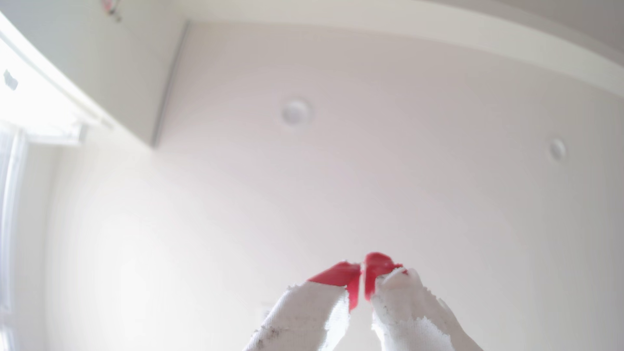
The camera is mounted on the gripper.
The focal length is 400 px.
What is the distance between the camera and the spot at pixel (262, 39)?
A: 132.6 in
B: 62.9 in
C: 279.6 in
D: 29.8 in

D

Work out how far the spot at pixel (210, 47) is from the camera's viewpoint.
A: 8.0 in
B: 57.6 in
C: 15.4 in
D: 29.8 in

D

What's the distance from my viewpoint to the spot at pixel (341, 236)?
A: 3.8 in
B: 14.3 in
C: 27.6 in
D: 7.4 in

C

